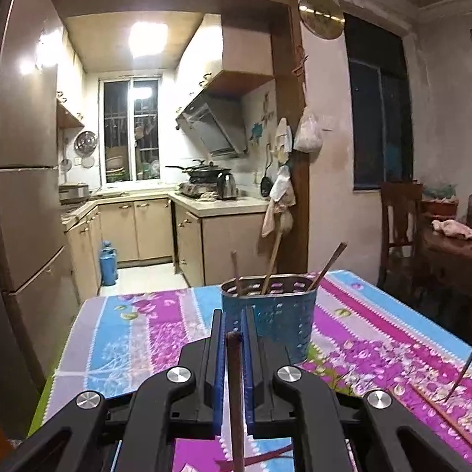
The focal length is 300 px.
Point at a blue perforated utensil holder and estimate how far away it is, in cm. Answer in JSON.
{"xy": [271, 318], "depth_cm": 43.4}
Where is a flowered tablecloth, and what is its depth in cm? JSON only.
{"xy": [146, 344], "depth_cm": 53.2}
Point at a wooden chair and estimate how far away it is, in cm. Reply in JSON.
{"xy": [400, 210], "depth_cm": 191.7}
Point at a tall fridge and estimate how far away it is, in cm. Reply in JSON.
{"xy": [7, 201], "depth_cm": 66.3}
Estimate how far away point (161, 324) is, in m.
0.611
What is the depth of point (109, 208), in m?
2.965
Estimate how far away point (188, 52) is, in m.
2.433
